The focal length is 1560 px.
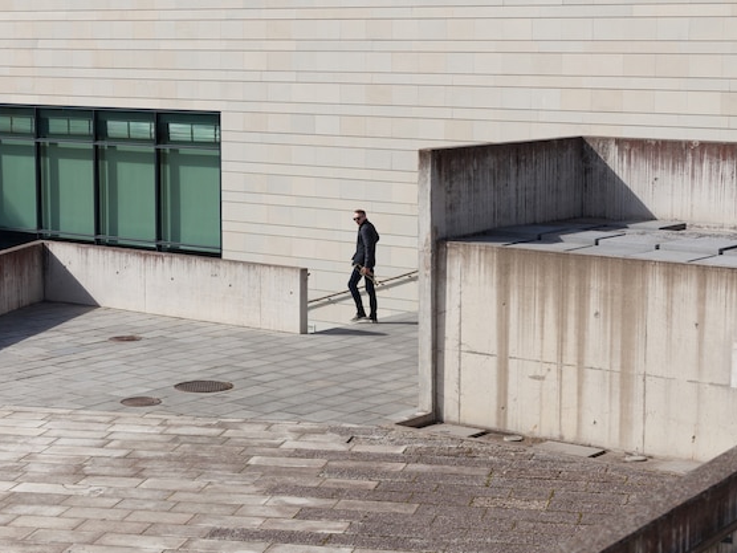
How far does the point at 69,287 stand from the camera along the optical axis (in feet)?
84.2

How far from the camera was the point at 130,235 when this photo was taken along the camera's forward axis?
104 ft

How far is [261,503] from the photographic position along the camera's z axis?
14.6 meters

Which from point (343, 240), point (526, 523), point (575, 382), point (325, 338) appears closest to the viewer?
point (526, 523)

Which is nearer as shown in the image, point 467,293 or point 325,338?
point 467,293

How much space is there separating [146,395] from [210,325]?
15.6ft

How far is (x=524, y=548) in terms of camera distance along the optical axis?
13.1 m

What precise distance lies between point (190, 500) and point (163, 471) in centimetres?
109

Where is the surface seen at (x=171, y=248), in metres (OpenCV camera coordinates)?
(-3.88, -0.55, 30.81)

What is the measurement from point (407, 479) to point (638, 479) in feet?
7.38

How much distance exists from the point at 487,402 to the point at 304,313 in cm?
570

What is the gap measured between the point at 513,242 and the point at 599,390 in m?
2.23

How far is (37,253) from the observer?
25.7 m

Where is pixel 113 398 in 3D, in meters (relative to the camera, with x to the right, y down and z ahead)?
(-3.08, 1.47, 18.88)

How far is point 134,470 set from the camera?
1579 centimetres

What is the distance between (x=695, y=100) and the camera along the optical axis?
75.8ft

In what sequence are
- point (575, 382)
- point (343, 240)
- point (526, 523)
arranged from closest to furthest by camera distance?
point (526, 523)
point (575, 382)
point (343, 240)

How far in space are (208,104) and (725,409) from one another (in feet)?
51.0

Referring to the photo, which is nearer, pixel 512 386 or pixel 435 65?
pixel 512 386

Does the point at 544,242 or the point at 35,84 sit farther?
the point at 35,84

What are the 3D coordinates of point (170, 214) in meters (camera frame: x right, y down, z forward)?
(-3.90, -1.23, 30.78)

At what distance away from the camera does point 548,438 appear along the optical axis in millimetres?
17245

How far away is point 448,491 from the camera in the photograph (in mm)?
14871
